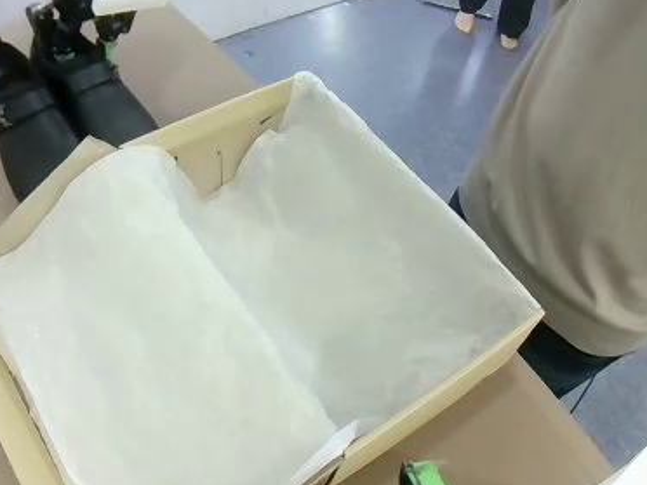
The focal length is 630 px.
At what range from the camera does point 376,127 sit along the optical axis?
2179mm

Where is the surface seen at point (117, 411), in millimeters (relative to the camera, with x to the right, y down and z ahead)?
(-163, 135, 473)

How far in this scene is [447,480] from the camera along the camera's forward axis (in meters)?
0.52

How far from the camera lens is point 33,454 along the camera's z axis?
461 mm

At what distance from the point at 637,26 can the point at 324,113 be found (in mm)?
312

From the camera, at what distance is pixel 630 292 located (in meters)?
0.59

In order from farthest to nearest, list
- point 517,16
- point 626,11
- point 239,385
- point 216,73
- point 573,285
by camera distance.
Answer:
point 517,16, point 216,73, point 573,285, point 626,11, point 239,385

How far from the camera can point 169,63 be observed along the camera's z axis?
801mm

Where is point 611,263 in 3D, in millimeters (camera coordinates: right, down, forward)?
(288, 17, 587)

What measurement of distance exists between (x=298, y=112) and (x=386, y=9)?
7.396 ft

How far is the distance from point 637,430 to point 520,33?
1758 millimetres

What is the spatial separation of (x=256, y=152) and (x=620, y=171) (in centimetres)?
35.9

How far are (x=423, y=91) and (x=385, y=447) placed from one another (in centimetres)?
200.8

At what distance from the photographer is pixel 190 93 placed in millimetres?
767

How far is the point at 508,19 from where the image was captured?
2.52m

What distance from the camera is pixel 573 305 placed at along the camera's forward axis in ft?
2.15

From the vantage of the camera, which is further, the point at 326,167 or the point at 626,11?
the point at 326,167

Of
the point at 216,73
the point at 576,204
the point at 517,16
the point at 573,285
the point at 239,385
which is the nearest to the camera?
the point at 239,385

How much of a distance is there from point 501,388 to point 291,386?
252 millimetres

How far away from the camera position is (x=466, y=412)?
56.2 centimetres

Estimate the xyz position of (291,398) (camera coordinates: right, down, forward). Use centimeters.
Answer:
(-2.1, 10.7, 42.2)

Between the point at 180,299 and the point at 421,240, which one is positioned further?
the point at 421,240
